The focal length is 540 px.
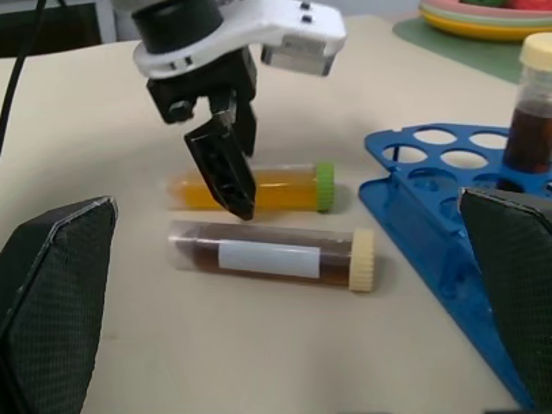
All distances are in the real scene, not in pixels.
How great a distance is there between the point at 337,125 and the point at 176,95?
0.623 feet

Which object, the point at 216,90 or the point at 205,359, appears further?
the point at 216,90

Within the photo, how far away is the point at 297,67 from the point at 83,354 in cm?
24.7

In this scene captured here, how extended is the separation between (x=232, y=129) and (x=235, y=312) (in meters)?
0.107

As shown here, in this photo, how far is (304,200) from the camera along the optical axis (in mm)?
349

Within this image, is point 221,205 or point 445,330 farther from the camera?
point 221,205

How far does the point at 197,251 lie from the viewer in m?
0.292

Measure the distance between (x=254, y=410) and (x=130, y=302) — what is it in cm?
9.4

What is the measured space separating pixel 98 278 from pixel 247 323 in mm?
186

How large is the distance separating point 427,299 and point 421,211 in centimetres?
4.6

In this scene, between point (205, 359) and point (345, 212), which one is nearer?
point (205, 359)

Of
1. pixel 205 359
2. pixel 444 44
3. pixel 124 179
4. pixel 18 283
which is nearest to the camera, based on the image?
pixel 18 283

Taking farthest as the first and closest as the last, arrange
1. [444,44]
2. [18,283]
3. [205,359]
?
[444,44], [205,359], [18,283]

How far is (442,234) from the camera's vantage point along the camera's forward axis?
0.271 m

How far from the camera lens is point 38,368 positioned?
0.065 metres

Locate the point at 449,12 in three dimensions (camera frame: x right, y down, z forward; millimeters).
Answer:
(214, -239, 669)

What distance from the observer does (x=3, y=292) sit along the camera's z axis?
63 millimetres

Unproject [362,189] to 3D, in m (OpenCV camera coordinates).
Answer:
(0.060, -0.012, 0.372)

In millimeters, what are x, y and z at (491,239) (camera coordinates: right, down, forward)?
(36, 6, 93)

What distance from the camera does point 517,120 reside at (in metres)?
0.306

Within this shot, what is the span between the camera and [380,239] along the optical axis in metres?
0.330

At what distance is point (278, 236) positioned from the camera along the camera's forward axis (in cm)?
28.8

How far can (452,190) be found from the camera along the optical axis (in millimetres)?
296
